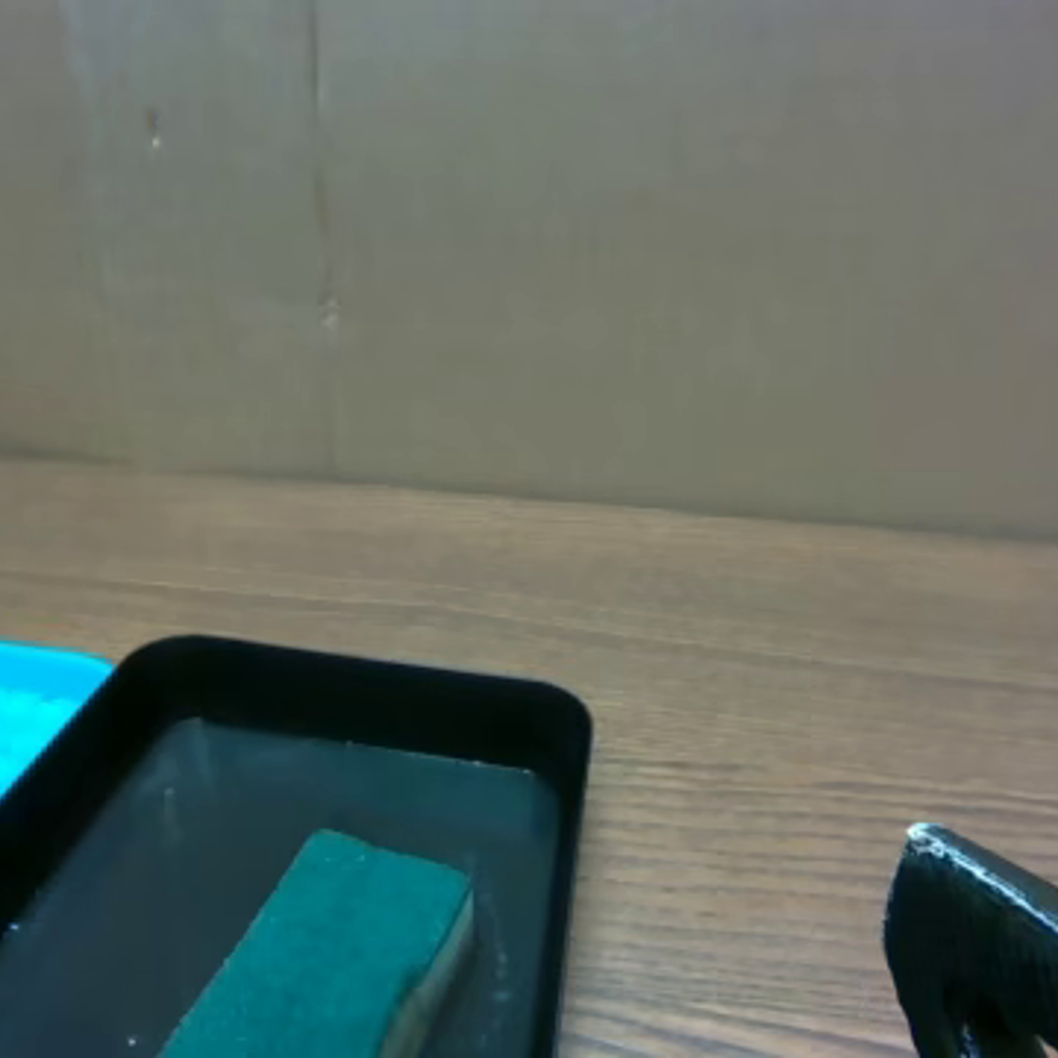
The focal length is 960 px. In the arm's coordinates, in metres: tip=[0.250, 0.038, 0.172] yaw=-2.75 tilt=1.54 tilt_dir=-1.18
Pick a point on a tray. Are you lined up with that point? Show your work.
Tray: pixel (242, 745)
Where the gripper would land if it went straight down: below the picture
Gap right in the picture ≈ -0.074 m
Gap up in the picture ≈ 0.242 m
Picture right, in the arm's axes = (cos(yaw), sin(yaw)) = (cos(-2.75), sin(-2.75)) = (-0.924, -0.382)
Picture up, in the arm's axes = (-sin(yaw), cos(yaw)) = (0.382, -0.924)
Move = gap right × picture right + gap up × picture up = -0.074 × (-0.924, -0.382) + 0.242 × (0.382, -0.924) = (0.161, -0.195) m
New position = tip + move = (0.250, 0.038) + (0.161, -0.195) = (0.411, -0.157) m
Length of the move = √(0.161² + (-0.195)²) = 0.253 m
Lined up (within 0.02 m)? 0.253 ≥ 0.02, so no
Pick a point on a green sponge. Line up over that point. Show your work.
Green sponge: pixel (327, 988)
Where the gripper would land if it went straight down: below the picture
Gap right in the picture ≈ -0.026 m
Gap up in the picture ≈ 0.106 m
Picture right, in the arm's axes = (cos(yaw), sin(yaw)) = (cos(-2.75), sin(-2.75)) = (-0.924, -0.382)
Picture up, in the arm's axes = (-sin(yaw), cos(yaw)) = (0.382, -0.924)
Move = gap right × picture right + gap up × picture up = -0.026 × (-0.924, -0.382) + 0.106 × (0.382, -0.924) = (0.065, -0.088) m
New position = tip + move = (0.250, 0.038) + (0.065, -0.088) = (0.315, -0.050) m
Length of the move = √(0.065² + (-0.088)²) = 0.109 m
Already lined up (within 0.02 m)? 0.109 ≥ 0.02, so no
